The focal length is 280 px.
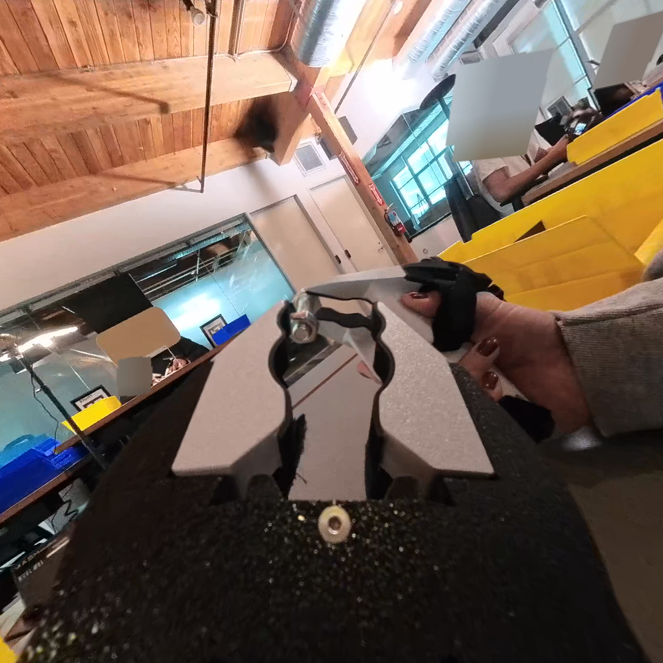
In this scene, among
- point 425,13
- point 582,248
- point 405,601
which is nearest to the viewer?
point 405,601

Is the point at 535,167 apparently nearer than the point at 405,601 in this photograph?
No

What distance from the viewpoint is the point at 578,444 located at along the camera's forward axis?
17.4 centimetres

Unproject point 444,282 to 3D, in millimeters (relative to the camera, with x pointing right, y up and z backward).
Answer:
(71, 31, -174)

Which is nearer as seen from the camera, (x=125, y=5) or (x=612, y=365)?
(x=612, y=365)

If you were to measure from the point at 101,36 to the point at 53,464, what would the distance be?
3134 mm

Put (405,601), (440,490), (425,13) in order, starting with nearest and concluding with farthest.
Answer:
(405,601), (440,490), (425,13)

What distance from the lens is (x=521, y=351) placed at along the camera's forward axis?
16.8 centimetres

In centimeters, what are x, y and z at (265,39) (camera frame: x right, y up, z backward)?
(-72.3, 317.3, -302.6)

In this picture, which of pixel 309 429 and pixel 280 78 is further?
pixel 280 78

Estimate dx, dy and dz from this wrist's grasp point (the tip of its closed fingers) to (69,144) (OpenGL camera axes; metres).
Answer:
(-2.661, 1.887, -2.677)

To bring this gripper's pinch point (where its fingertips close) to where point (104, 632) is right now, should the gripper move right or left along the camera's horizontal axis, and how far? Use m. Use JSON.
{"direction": "left", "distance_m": 0.032}

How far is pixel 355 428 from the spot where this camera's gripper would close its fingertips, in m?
0.235

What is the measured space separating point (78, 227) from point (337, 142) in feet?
10.590

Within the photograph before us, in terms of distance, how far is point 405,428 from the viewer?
0.234ft

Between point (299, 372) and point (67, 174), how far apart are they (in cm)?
355.8

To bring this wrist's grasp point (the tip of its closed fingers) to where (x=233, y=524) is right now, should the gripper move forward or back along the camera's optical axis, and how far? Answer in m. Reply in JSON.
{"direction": "back", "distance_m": 0.103}

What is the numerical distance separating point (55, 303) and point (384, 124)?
504.0 cm

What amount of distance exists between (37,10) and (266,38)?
2000 mm

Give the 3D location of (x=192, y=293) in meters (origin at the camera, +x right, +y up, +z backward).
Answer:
(-1.874, 0.510, -3.750)

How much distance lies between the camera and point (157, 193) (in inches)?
143.72

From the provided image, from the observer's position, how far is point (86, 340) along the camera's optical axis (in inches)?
128.20

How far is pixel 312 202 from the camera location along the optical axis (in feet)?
15.424

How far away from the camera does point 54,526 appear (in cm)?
145.5

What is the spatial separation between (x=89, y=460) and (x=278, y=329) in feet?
6.136

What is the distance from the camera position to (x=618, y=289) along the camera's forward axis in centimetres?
22.5

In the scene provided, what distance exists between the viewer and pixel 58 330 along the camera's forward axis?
54.98 inches
